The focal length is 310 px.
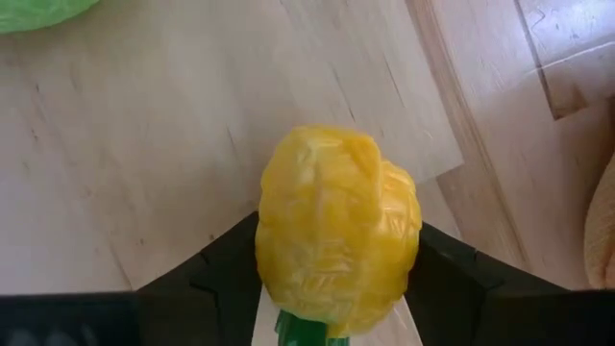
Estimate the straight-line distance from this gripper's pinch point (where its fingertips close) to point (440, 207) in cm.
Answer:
4.5

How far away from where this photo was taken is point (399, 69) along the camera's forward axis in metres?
0.12

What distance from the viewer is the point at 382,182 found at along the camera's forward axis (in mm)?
80

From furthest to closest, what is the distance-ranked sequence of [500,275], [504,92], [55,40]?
1. [504,92]
2. [55,40]
3. [500,275]

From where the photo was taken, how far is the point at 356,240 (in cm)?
7.4

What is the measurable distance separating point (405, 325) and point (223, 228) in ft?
0.27

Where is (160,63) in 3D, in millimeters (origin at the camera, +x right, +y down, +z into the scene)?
(-51, -38, 108)

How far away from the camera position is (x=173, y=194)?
0.11 metres

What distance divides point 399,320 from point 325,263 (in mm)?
70

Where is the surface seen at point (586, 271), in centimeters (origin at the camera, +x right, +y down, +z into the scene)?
(11.8, 4.2, 13.1)

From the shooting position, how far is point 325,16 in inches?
4.54

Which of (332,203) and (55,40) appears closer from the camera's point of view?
(332,203)

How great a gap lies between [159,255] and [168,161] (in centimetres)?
3.3

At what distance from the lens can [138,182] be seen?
109 mm

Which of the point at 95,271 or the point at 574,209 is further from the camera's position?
the point at 574,209

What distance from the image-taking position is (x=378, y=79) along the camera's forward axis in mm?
118

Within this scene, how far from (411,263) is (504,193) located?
6.8cm

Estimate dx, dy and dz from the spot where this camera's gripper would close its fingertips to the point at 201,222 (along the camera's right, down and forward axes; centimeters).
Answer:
(-4.8, -0.1, 0.3)

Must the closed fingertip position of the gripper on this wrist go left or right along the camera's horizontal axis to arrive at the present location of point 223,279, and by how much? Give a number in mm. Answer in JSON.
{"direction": "left", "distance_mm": 28}

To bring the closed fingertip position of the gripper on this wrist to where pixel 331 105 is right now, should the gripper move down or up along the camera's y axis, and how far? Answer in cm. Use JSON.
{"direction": "up", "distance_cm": 4.3}

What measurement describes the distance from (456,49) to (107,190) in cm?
13.9

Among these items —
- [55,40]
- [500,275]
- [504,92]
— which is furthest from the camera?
[504,92]

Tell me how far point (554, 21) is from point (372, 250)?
12.5 cm

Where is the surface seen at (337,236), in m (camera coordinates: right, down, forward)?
(0.007, 0.015, 0.074)

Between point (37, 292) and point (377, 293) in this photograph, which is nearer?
point (377, 293)

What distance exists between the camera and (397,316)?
12.3 centimetres

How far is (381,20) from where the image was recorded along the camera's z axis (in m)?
0.12
